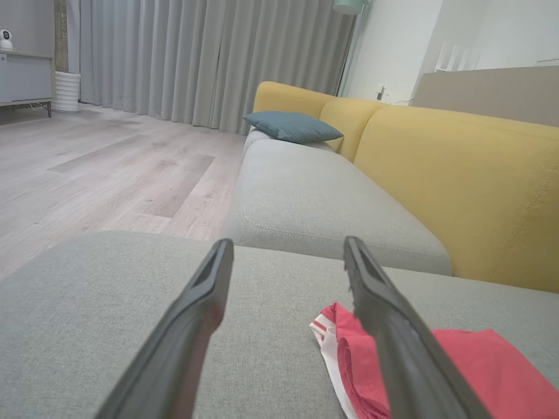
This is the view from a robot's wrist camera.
From the lens, pixel column 102, row 316 is about 27.2 centimetres away.
Of the two, pixel column 59, row 56 and pixel column 255, row 21, the one nearest the camera is pixel column 59, row 56.
From where the picture was taken, pixel column 300, row 99 is about 273.1 centimetres away.
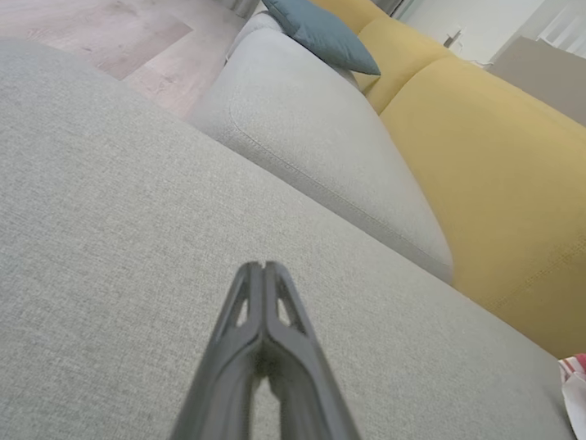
From the lens, pixel column 69, row 427 is about 15.7 centimetres away.
Of the two, pixel column 515, row 95 and pixel column 268, row 33, the one nearest the camera is pixel column 515, row 95.
From where the picture was taken, pixel column 334, row 216 is about 51.4 centimetres away.
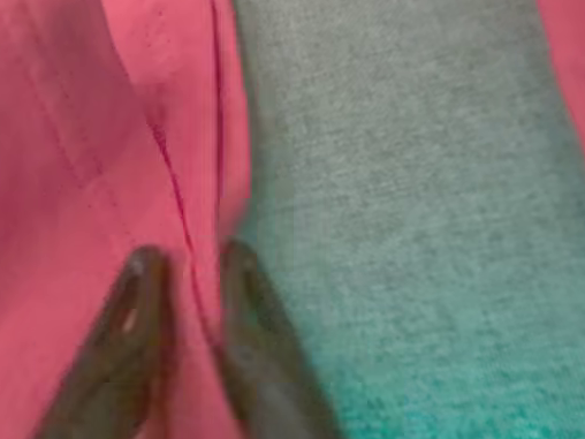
From the lens, pixel column 37, row 252 is about 9.9 centimetres away.
From where the picture was taken, pixel column 447, row 137 is about 10.7 centimetres away.
